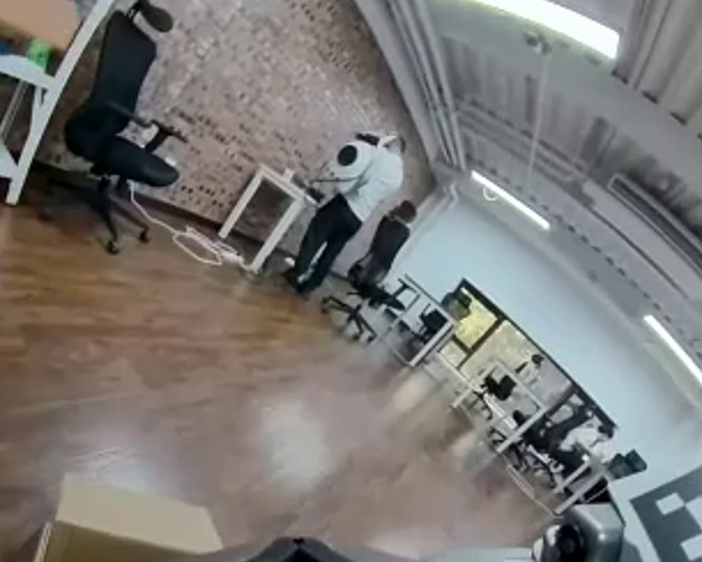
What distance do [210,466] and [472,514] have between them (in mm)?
1686

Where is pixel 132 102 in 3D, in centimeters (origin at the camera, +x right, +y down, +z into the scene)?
(-114.1, -105.2, 167.1)

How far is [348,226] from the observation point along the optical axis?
318.8 cm

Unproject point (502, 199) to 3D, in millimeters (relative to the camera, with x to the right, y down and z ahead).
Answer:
(2323, -1301, 5388)

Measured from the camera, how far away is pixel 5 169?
1.130 m

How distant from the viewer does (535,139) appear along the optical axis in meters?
3.493

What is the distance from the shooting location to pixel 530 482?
3530 mm

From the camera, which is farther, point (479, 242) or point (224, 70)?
point (479, 242)

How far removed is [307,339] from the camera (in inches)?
92.55

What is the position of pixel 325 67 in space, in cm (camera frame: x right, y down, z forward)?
(-17.5, -196.3, 310.4)

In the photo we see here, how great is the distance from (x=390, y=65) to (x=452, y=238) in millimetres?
3033

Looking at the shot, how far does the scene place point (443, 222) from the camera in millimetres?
6018

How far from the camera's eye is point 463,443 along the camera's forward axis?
2845 mm

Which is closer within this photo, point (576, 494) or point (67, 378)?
point (67, 378)

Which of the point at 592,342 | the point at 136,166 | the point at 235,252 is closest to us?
the point at 136,166

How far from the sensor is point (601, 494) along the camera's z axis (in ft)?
10.265

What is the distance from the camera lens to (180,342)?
126.4cm

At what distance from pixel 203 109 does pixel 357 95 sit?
1.787 m

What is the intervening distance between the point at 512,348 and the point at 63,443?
19.677 ft

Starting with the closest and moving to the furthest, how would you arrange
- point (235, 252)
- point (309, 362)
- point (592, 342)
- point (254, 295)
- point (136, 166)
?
point (136, 166) → point (309, 362) → point (254, 295) → point (235, 252) → point (592, 342)

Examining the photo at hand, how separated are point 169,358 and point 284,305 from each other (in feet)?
5.074

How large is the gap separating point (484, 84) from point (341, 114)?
1704 millimetres
